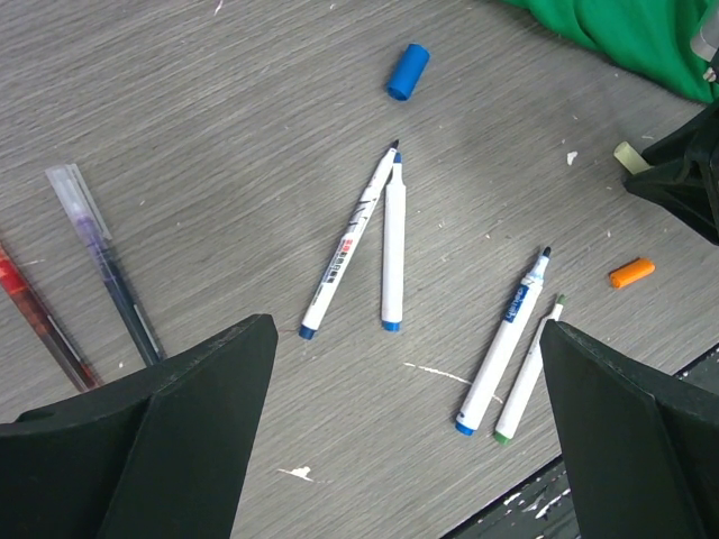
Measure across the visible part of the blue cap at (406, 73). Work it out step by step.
True size ≈ 3.4 cm
Edges: (395, 97), (420, 46)
Size in pixels = sqrt((420 - 395)^2 + (97 - 46)^2) = 57 px
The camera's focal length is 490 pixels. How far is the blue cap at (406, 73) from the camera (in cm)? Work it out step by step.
Distance = focal length * true size / size in pixels = 490 * 3.4 / 57 = 29.2 cm
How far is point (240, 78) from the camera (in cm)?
28.0
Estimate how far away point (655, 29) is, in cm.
32.8
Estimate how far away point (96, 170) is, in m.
0.266
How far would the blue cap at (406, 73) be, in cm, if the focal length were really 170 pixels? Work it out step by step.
Distance = focal length * true size / size in pixels = 170 * 3.4 / 57 = 10.1 cm
